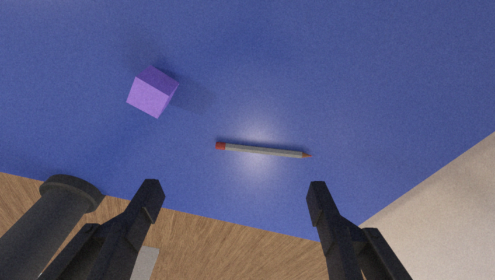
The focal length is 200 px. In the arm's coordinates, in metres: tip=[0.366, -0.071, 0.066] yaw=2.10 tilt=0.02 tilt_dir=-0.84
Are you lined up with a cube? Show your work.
Cube: at (151, 91)
Where the gripper would land: (245, 99)
Error right in the image ~ -0.088 m
Error up in the image ~ 0.025 m
Image right, in the arm's axes = (cos(yaw), sin(yaw)) = (cos(2.10), sin(2.10)) = (-0.505, 0.863)
Image up, in the arm's axes = (-sin(yaw), cos(yaw)) = (-0.863, -0.505)
Move = error right * image right + error up * image up = -0.088 * (-0.505, 0.863) + 0.025 * (-0.863, -0.505) = (0.023, -0.089) m
Goal = tip + move = (0.366, -0.071) + (0.023, -0.089) = (0.389, -0.160) m
Length of the move = sqrt(0.023**2 + (-0.089)**2) = 0.092 m
Lined up (within 0.02 m)? 0.092 >= 0.02, so no
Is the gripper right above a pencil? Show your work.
Pencil: at (261, 150)
Where the gripper would land: (245, 99)
Error right in the image ~ 0.021 m
Error up in the image ~ -0.070 m
Image right, in the arm's axes = (cos(yaw), sin(yaw)) = (cos(2.10), sin(2.10)) = (-0.505, 0.863)
Image up, in the arm's axes = (-sin(yaw), cos(yaw)) = (-0.863, -0.505)
Move = error right * image right + error up * image up = 0.021 * (-0.505, 0.863) + (-0.070) * (-0.863, -0.505) = (0.050, 0.053) m
Goal = tip + move = (0.366, -0.071) + (0.050, 0.053) = (0.416, -0.018) m
Length of the move = sqrt(0.050**2 + 0.053**2) = 0.073 m
Lined up (within 0.02 m)? 0.073 >= 0.02, so no
